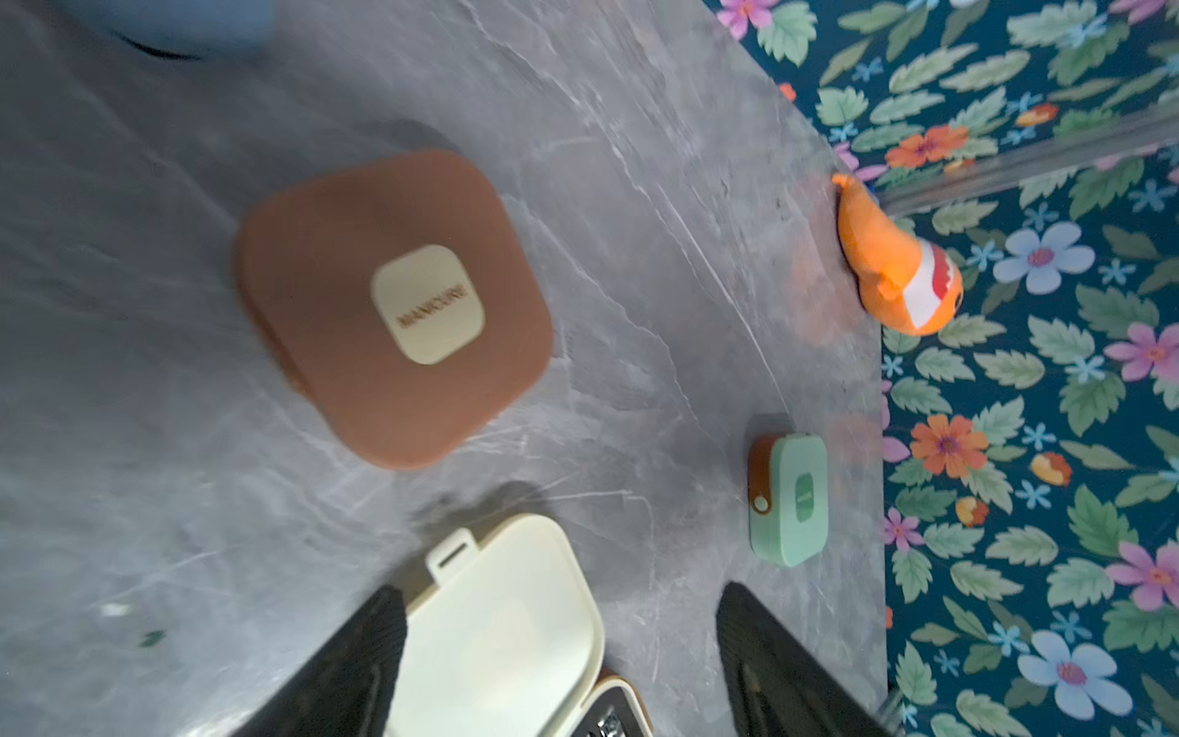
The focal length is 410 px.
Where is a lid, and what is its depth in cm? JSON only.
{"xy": [390, 293], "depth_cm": 15.7}
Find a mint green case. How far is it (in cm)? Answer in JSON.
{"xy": [788, 533], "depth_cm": 36.1}
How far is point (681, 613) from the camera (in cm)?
30.4
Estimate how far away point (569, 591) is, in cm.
23.9
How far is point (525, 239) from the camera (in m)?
0.23
